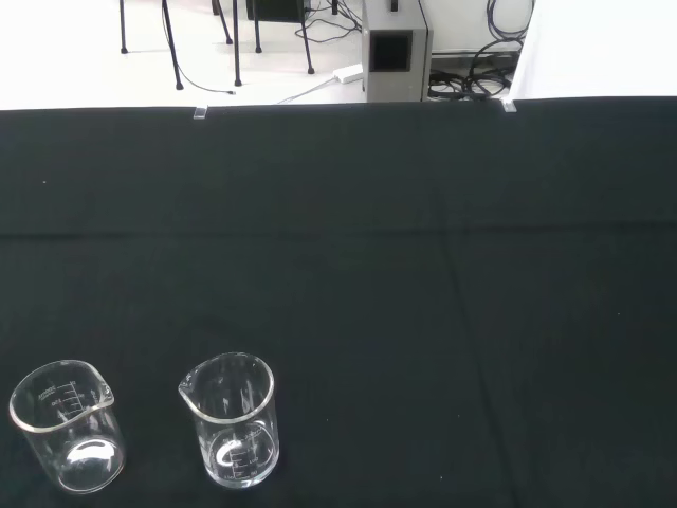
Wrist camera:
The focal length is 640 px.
The grey box located at (395,48) is at a depth of 222 cm.
Of the surface at (62,385) and the surface at (578,270), the camera is farther from the surface at (578,270).
Comparing the surface at (195,125) with the surface at (102,417), the object at greater depth is the surface at (195,125).
In the real scene, the grey box located at (395,48) and the surface at (528,156) are separated by 140 cm, point to point.
Measured in 3D, the distance from the surface at (311,57) to the surface at (62,385) is 244 cm.
